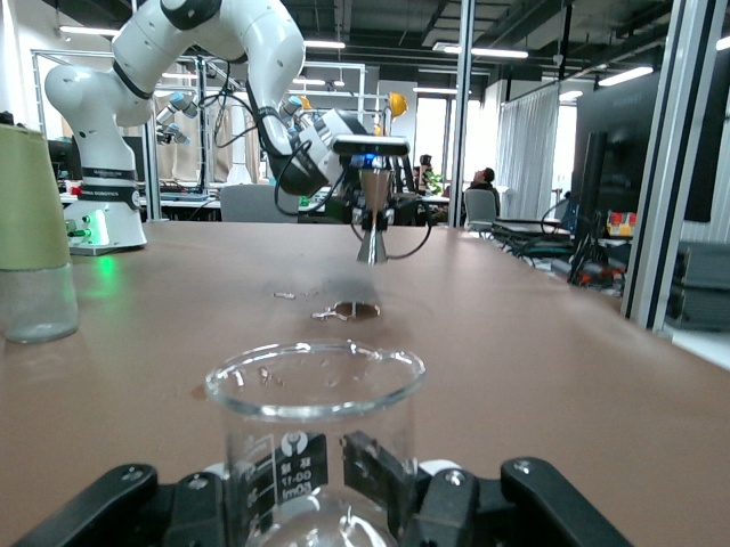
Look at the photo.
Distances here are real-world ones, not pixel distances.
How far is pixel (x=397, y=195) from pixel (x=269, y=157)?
21.5 cm
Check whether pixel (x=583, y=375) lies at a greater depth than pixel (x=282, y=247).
No
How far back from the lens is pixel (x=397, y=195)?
62.2 cm
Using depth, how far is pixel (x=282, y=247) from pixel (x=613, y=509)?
99.3 cm
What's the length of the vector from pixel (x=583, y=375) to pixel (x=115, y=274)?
79.9 cm
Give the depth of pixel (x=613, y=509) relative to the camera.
27.2 cm
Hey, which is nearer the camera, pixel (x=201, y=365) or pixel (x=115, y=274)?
Pixel (x=201, y=365)
